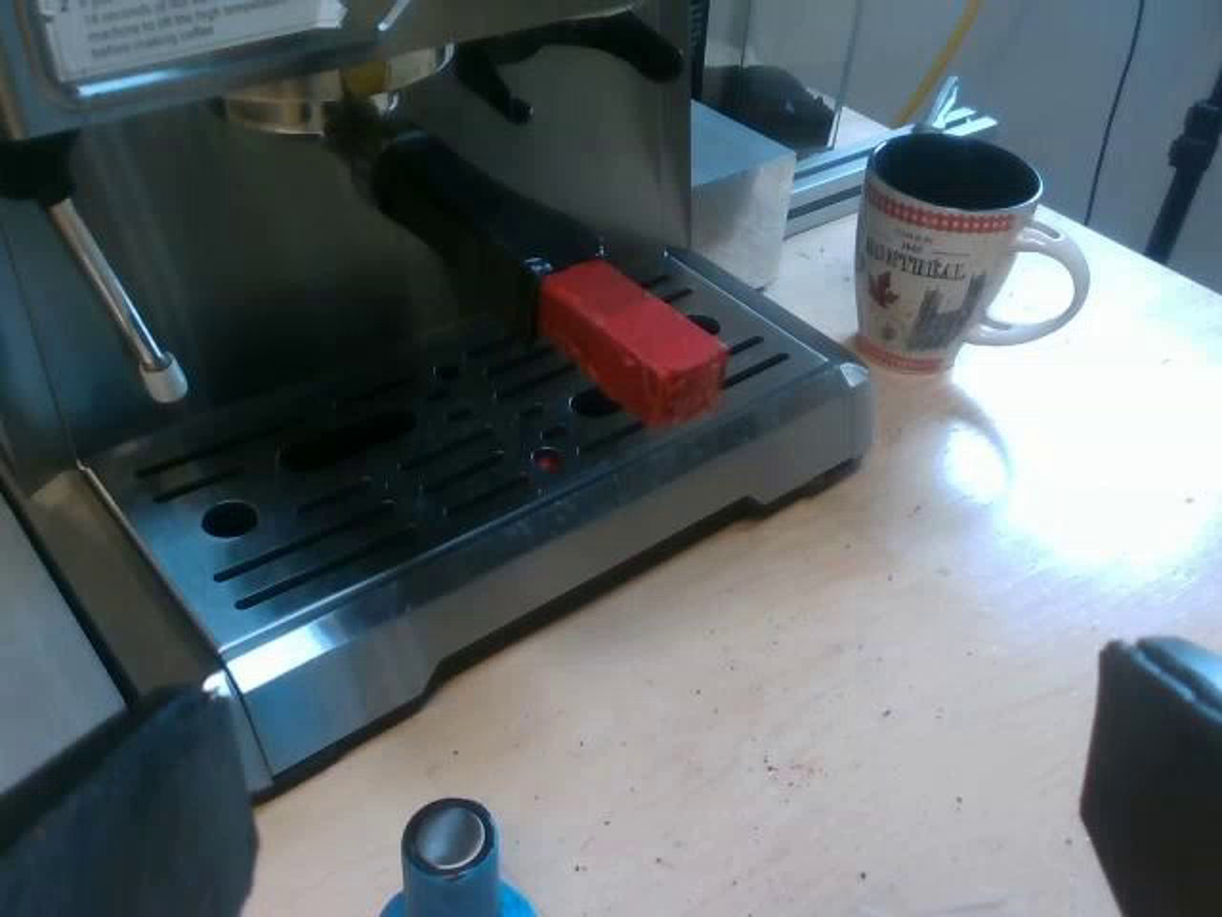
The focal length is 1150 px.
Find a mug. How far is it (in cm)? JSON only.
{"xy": [946, 260], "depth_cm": 54.5}
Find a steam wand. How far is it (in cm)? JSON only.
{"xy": [115, 306], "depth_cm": 38.4}
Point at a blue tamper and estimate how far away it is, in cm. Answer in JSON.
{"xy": [449, 860], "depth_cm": 29.6}
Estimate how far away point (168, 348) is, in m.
0.414
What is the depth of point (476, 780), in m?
0.393
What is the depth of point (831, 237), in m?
0.697
